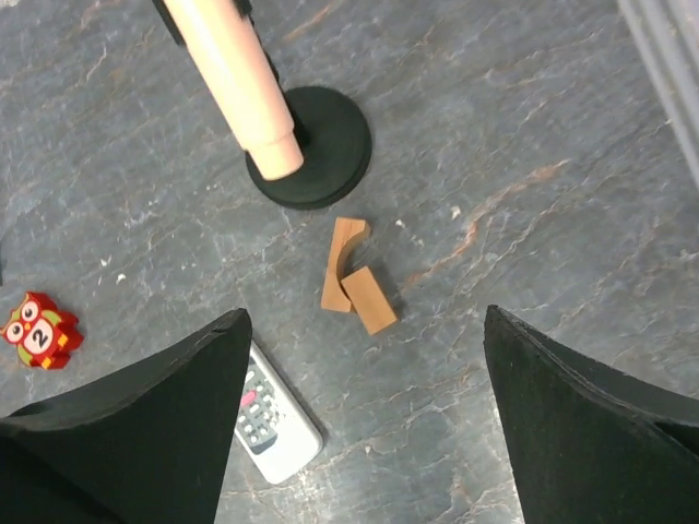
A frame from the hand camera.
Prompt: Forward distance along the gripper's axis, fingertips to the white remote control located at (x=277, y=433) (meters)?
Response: Around 0.051m

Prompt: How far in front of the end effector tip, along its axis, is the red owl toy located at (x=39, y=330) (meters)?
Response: Around 0.144m

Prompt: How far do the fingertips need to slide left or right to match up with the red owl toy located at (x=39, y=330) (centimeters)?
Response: Left 30.1cm

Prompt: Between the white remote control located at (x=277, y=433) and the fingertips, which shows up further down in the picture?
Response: The white remote control located at (x=277, y=433)

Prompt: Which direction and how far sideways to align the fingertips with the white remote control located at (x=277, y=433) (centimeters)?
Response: Left 7.2cm

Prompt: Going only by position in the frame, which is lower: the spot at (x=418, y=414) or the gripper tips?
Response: The spot at (x=418, y=414)

